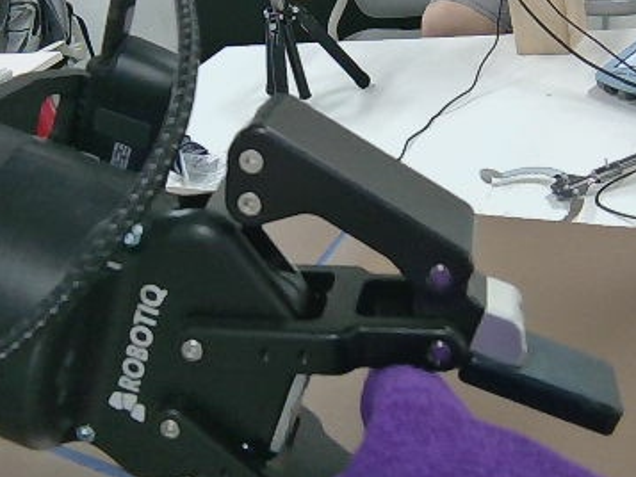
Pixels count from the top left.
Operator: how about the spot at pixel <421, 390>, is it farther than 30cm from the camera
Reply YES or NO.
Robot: NO
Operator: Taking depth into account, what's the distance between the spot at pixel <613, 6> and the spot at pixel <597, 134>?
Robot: ~61.6cm
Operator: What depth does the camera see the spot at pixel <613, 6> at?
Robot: ~161.2cm
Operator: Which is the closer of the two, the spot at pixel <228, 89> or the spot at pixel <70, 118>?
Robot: the spot at pixel <70, 118>
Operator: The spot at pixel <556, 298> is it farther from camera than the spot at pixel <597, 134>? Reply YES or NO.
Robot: NO
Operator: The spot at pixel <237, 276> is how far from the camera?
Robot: ~22.0cm
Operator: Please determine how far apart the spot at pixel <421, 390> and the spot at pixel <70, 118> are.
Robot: ~14.5cm
